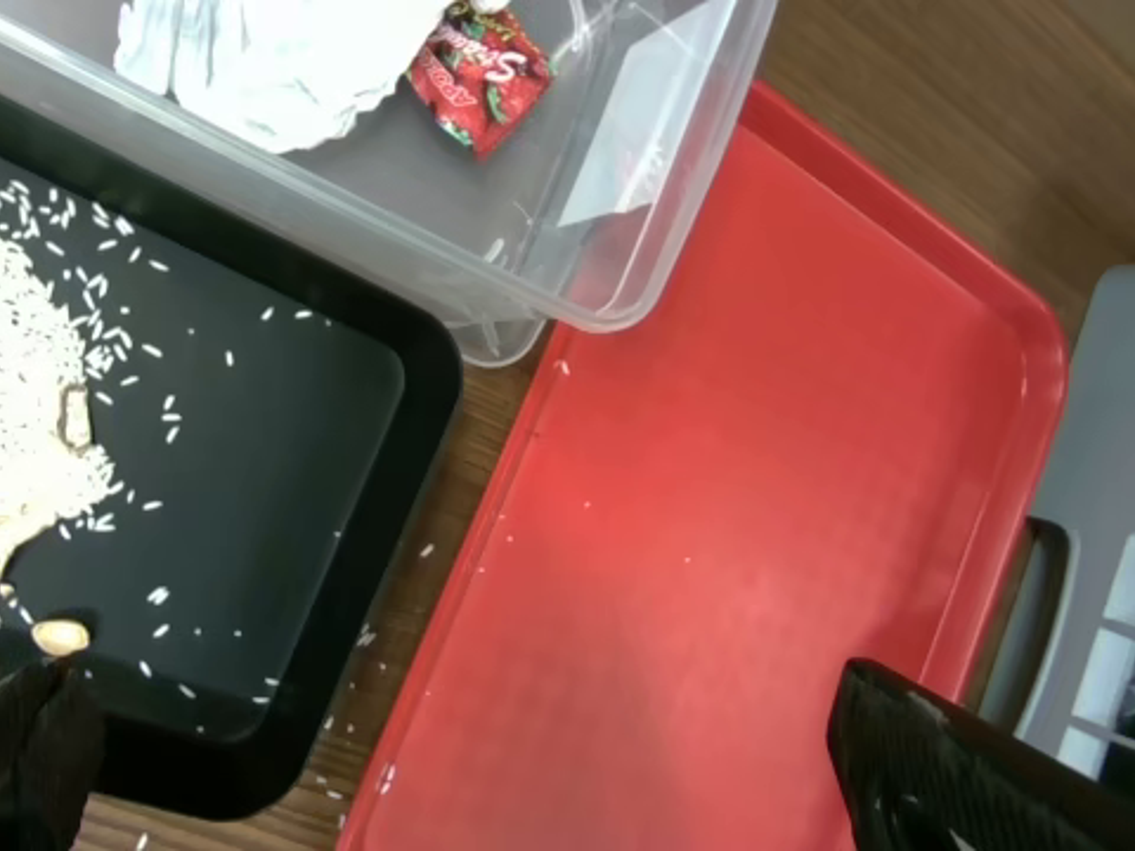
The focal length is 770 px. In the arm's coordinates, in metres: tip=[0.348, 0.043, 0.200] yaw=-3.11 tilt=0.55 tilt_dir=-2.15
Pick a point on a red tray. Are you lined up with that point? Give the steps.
Red tray: at (755, 509)
Where the gripper would land: (281, 506)
Gap right in the image ~ 0.223 m
Gap up in the image ~ -0.009 m
Image right, in the arm's axes = (cos(yaw), sin(yaw)) = (cos(-3.11), sin(-3.11)) = (-1.000, -0.032)
Image up, in the arm's axes = (-sin(yaw), cos(yaw)) = (0.032, -1.000)
Move = gap right * image right + gap up * image up = 0.223 * (-1.000, -0.032) + (-0.009) * (0.032, -1.000) = (-0.223, 0.002) m
Goal = tip + move = (0.348, 0.043) + (-0.223, 0.002) = (0.125, 0.045) m
Distance to move = sqrt((-0.223)**2 + 0.002**2) = 0.223 m
Lined up (within 0.02 m)? 0.223 >= 0.02, so no
